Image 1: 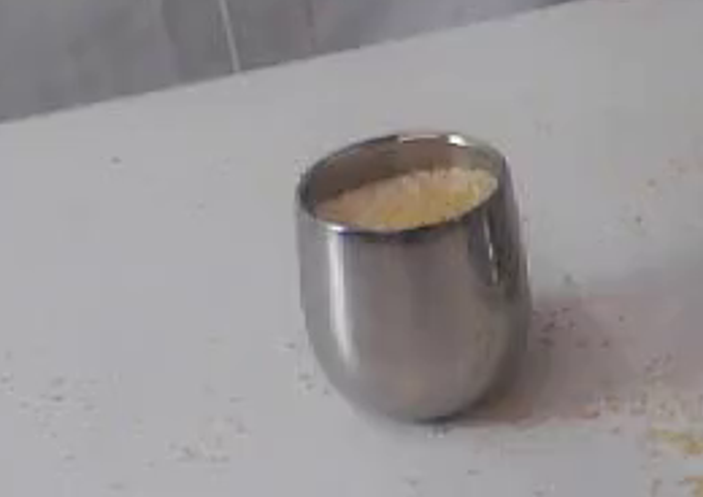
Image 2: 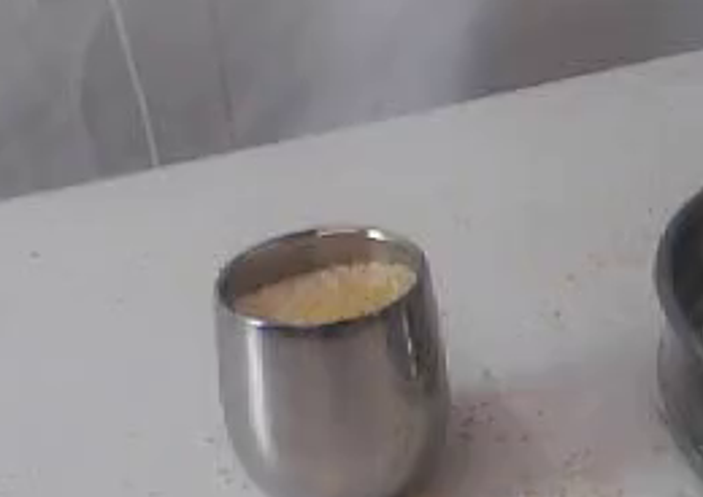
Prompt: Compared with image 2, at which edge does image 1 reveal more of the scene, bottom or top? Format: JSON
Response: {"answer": "bottom"}

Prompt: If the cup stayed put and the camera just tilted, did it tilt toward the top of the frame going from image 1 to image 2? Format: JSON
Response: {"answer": "yes"}

